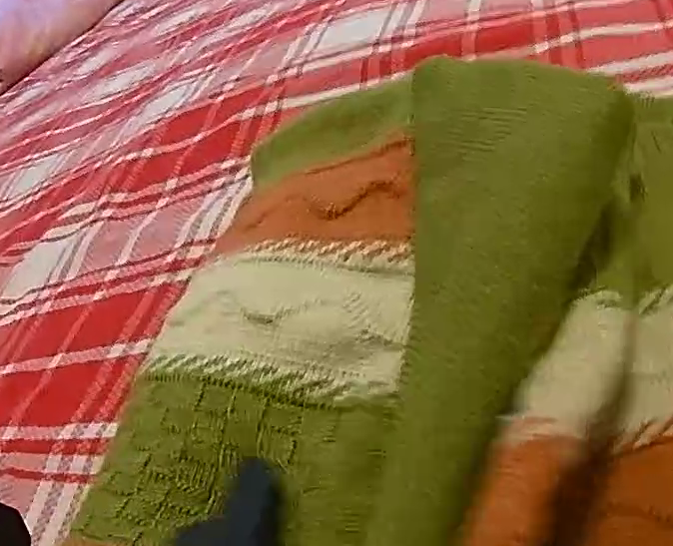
Is it more than 50 cm from the camera to point column 151, row 325?

no

Is it more than 5 cm from the camera to point column 364, row 457?

yes

Is it more than 76 cm from the camera to point column 92, row 163?

no

